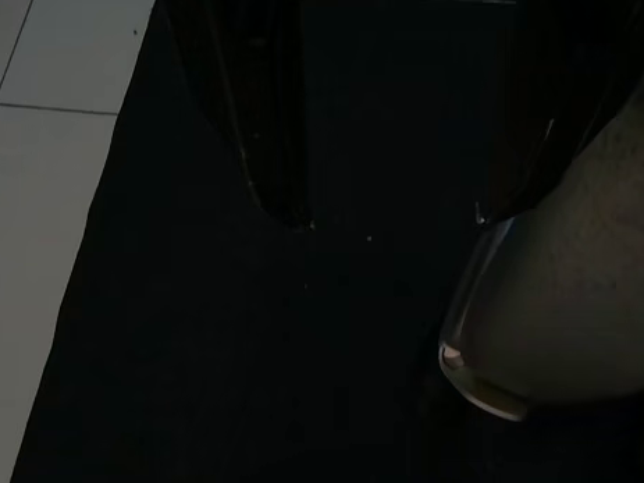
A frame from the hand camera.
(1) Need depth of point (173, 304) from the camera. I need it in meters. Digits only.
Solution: 0.558
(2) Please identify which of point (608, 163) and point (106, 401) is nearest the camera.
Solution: point (608, 163)
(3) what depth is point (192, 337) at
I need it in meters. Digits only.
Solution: 0.544
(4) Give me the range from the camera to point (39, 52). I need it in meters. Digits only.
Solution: 0.715
